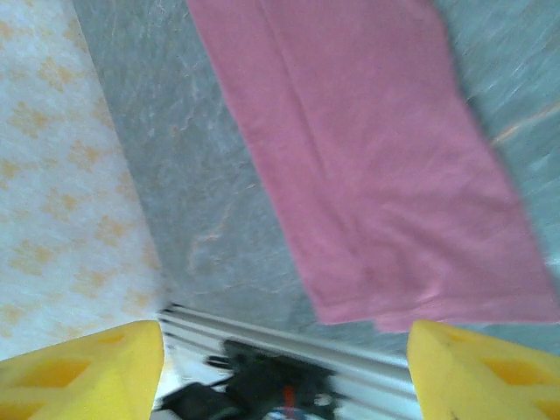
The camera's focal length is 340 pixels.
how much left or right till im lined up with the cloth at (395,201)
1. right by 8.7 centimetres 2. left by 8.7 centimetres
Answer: 1.
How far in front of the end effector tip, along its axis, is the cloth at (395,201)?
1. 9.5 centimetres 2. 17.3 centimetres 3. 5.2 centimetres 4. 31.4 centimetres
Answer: 2.
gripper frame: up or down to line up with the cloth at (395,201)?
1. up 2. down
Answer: 2.
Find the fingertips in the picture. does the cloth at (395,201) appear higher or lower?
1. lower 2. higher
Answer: 2.
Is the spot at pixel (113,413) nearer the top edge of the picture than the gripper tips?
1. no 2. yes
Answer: 1.
